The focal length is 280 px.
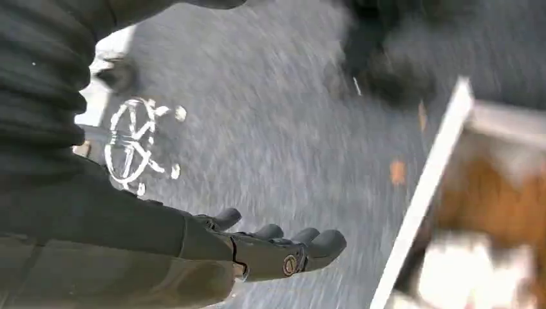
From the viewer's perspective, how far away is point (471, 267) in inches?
16.78

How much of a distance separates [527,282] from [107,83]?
1609 mm

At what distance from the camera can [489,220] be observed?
18.62 inches

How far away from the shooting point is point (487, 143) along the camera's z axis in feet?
1.675

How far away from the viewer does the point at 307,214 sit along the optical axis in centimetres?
72.0

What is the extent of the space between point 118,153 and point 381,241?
1.145 metres

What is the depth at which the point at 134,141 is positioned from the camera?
3.626 feet

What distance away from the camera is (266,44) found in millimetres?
879

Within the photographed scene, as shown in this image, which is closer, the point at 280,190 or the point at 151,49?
the point at 280,190

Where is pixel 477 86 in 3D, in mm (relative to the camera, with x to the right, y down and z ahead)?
(409, -140, 551)

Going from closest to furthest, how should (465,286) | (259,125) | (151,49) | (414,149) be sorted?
(465,286)
(414,149)
(259,125)
(151,49)

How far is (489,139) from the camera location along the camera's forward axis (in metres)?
0.511

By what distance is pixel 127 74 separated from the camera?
1281mm

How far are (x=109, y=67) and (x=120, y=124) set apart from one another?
1.046 feet

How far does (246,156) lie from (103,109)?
940mm

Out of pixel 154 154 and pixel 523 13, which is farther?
pixel 154 154

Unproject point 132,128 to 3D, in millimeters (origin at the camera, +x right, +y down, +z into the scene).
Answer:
(-608, -123, 1205)

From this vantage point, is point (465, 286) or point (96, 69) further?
point (96, 69)

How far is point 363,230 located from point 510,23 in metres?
0.509

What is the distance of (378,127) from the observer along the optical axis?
0.649 meters

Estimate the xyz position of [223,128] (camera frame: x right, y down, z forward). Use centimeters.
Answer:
(-16.8, -9.5, 93.7)

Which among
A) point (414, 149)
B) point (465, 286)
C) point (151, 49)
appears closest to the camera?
point (465, 286)

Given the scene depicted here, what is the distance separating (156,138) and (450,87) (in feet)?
3.286
